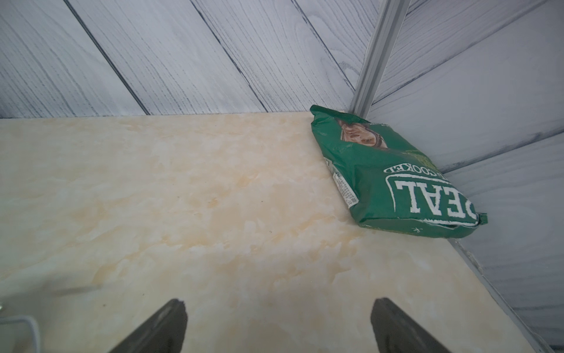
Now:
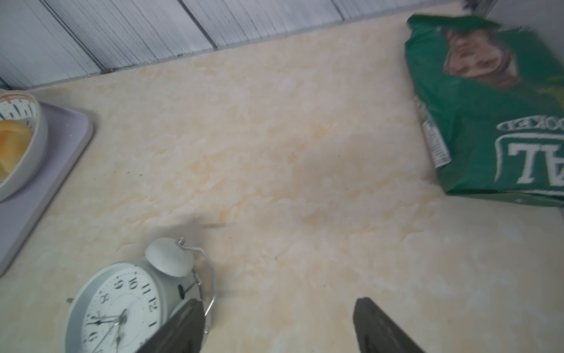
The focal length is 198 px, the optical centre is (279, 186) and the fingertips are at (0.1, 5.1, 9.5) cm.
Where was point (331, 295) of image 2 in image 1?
out of view
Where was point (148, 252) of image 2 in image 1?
out of view
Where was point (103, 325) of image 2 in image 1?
out of view
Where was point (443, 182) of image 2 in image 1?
[356, 217]
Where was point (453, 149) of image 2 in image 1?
[358, 191]
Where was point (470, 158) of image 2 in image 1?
[371, 193]
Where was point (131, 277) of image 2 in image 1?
out of view
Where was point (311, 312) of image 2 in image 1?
out of view
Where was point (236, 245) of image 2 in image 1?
[111, 316]
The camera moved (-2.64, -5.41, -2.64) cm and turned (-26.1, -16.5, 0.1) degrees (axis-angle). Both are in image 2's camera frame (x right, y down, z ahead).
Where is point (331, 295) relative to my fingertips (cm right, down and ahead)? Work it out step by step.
Match in image 1: out of view, so can't triangulate
Depth ≈ 19.8 cm
Right of the camera ≈ 5.2 cm
Down from the camera ≈ 10.2 cm
Offset = (right, down, depth) − fingertips = (5.2, 10.2, 19.8) − (0.1, 5.1, 9.5) = (5.1, 5.1, 10.3) cm
Is that point where the fingertips would close? no
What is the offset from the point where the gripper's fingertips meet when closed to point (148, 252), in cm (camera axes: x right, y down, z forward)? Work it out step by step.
Match in image 1: out of view, so can't triangulate
Depth ≈ 19.0 cm
Right of the camera ≈ -12.6 cm
Down from the camera ≈ 6.0 cm
Offset = (right, down, depth) − fingertips = (-12.6, 6.0, 19.0) − (0.1, 5.1, 9.5) = (-12.7, 0.9, 9.5) cm
Is that point where the fingertips would close? no
